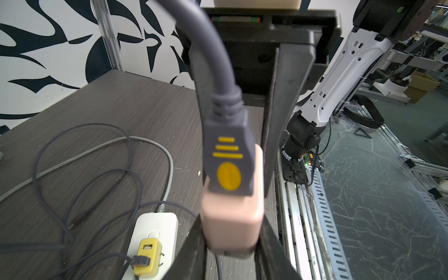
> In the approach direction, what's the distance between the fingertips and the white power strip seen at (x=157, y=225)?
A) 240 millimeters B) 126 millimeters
B)
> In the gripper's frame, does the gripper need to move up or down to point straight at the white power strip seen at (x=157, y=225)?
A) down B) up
A)
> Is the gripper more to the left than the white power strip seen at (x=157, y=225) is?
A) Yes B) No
B)
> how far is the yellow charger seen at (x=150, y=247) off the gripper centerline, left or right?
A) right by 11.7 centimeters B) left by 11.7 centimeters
B)
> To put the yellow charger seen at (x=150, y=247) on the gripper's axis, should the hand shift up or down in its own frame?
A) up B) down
B)
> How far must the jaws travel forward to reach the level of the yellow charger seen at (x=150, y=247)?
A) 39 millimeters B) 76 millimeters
B)
